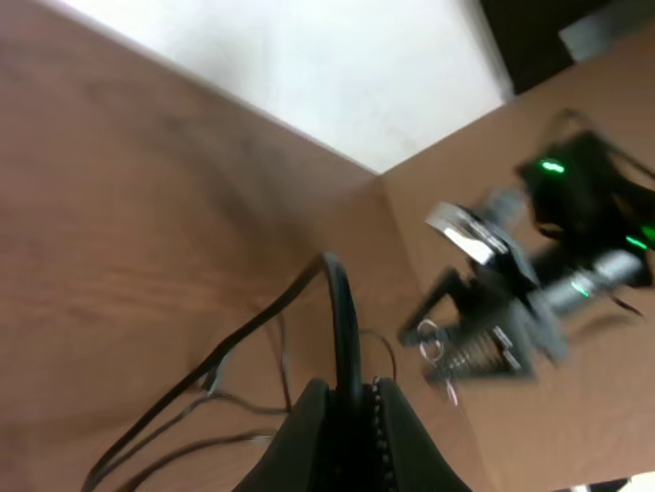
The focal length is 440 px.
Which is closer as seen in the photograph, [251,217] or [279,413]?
[279,413]

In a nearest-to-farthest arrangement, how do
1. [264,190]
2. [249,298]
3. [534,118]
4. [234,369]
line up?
[234,369], [249,298], [264,190], [534,118]

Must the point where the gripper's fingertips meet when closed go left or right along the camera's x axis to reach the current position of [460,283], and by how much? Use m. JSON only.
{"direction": "right", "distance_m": 0.112}

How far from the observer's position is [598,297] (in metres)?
0.341

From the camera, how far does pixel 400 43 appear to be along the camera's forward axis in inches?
28.49

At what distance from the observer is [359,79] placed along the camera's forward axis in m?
0.782

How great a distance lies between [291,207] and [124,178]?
0.987 ft

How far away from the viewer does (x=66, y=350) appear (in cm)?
34.8

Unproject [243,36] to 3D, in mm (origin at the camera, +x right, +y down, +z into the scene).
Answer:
(-115, -289, 616)

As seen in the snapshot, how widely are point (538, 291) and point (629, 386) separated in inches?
28.30

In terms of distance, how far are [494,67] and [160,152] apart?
68.7 centimetres

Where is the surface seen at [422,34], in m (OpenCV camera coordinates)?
(0.157, -0.349, 0.723)

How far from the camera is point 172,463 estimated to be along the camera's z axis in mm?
380

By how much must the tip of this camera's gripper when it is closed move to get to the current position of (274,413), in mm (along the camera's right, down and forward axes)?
(-63, 155, 408)

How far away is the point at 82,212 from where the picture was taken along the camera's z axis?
40.8 cm

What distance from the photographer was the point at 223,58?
2.108ft

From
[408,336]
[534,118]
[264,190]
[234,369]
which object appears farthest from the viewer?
[534,118]

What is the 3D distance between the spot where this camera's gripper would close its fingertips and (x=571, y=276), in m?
0.306

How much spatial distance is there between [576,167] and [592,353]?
26.89 inches

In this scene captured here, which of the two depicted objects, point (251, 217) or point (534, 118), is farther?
point (534, 118)

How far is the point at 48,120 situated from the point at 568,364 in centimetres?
96.6

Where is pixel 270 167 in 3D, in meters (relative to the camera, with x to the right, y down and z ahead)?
(-0.090, -0.126, 0.722)

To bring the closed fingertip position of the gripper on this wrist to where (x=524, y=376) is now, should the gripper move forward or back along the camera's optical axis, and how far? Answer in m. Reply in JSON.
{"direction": "forward", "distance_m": 0.223}

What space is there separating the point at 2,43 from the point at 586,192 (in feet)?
1.721

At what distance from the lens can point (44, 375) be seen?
32.9 centimetres

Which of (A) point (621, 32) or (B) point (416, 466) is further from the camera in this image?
(A) point (621, 32)

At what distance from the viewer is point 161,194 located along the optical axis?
1.638 feet
